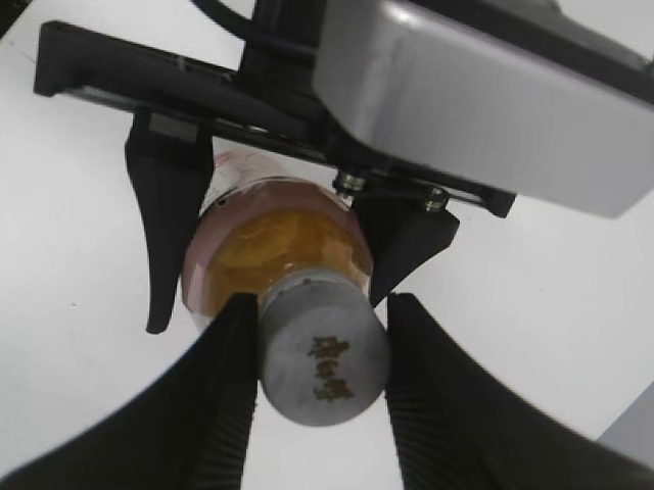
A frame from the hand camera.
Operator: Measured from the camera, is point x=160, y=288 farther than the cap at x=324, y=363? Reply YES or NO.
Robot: YES
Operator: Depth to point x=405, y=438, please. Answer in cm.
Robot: 10.3 cm
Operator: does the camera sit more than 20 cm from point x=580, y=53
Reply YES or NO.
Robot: NO
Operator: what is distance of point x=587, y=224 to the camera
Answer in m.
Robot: 0.401 m
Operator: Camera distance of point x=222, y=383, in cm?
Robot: 8.3 cm
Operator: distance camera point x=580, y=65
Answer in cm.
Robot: 7.9 cm
